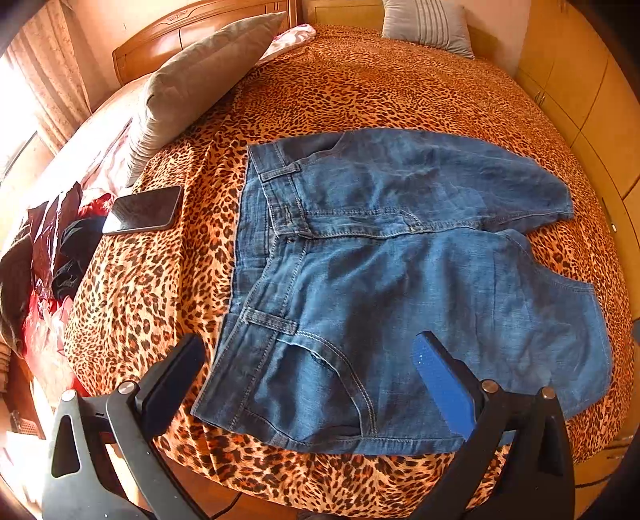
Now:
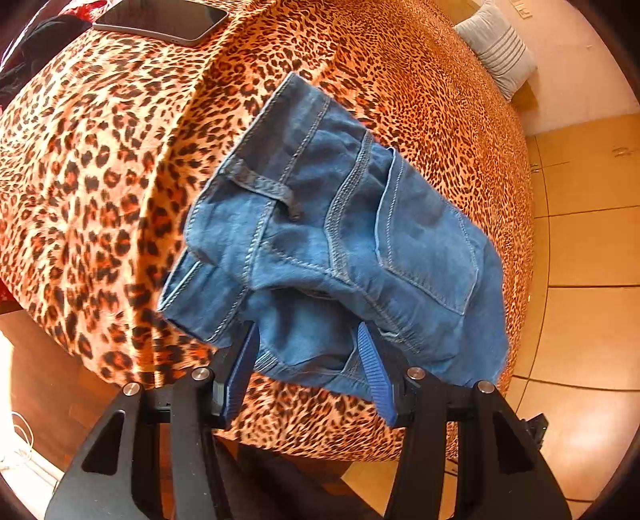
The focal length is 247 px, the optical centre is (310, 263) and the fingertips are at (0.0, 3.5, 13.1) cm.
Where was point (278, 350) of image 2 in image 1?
[285, 429]
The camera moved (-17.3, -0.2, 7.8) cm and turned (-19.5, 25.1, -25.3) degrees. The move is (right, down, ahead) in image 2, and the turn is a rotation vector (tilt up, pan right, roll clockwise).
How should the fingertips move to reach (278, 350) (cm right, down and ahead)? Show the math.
Match in image 1: (285, 429)
Lens distortion: too large to triangulate
Depth ≈ 15.1 cm
Right of the camera ≈ -2.1 cm
Down from the camera ≈ 5.6 cm
From the fingertips = (right, down, depth) − fingertips = (-2.1, 5.6, 15.1) − (0.0, 3.5, 13.1) = (-2.1, 2.1, 2.0) cm
Would closing now pinch that exact spot? no
